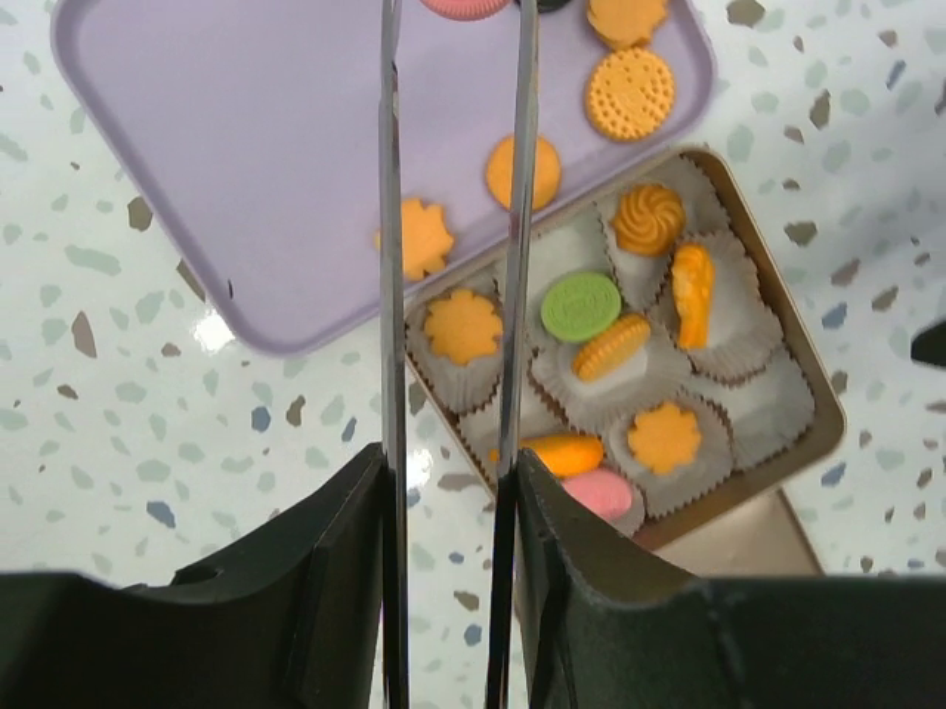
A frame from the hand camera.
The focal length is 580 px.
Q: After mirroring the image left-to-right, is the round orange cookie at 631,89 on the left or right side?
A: left
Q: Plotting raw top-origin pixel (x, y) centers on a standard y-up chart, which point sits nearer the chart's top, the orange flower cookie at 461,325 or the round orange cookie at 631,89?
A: the orange flower cookie
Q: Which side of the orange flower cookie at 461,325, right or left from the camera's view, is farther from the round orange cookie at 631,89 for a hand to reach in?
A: left
